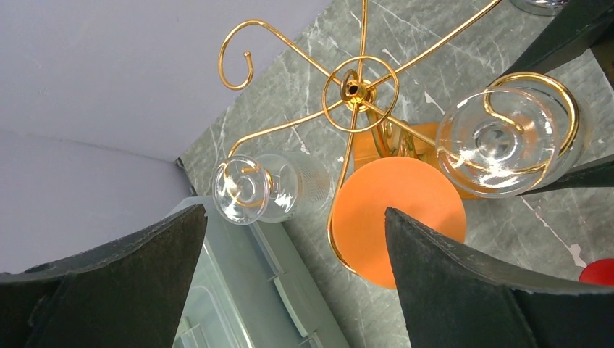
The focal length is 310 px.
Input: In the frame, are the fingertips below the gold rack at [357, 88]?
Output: yes
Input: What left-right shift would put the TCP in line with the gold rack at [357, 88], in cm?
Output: right by 4.0 centimeters
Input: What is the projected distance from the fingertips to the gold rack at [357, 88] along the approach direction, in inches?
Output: 3.9 inches
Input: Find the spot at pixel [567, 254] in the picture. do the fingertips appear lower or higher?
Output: higher
